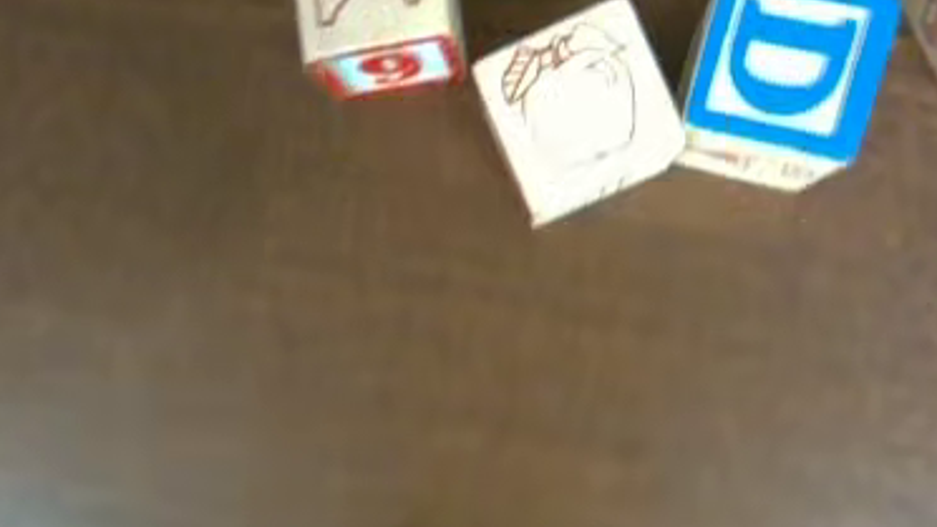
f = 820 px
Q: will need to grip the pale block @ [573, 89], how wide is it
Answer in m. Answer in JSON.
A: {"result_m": 0.031}
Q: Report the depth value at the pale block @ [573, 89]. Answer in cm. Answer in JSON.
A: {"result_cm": 14.9}
